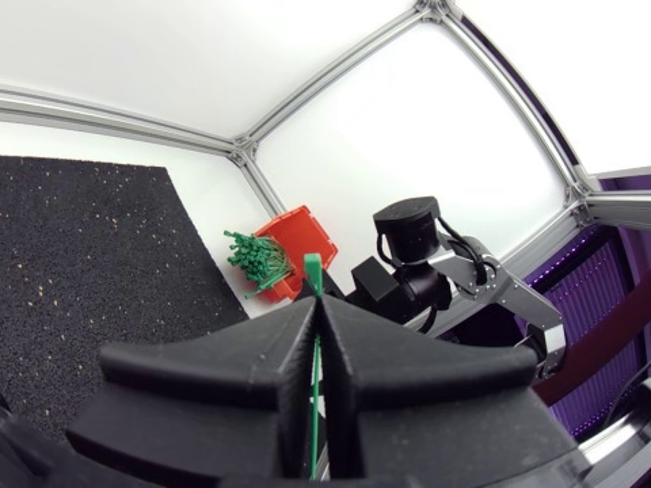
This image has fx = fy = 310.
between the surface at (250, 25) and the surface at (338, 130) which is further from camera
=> The surface at (338, 130).
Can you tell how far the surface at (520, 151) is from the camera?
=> 68.6 cm.
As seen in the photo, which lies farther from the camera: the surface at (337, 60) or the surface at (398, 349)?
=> The surface at (337, 60).
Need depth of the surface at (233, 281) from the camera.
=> 55.0 cm.
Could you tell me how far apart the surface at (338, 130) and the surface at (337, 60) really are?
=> 21.0 cm.
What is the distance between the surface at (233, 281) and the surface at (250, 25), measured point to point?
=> 50.0 cm.
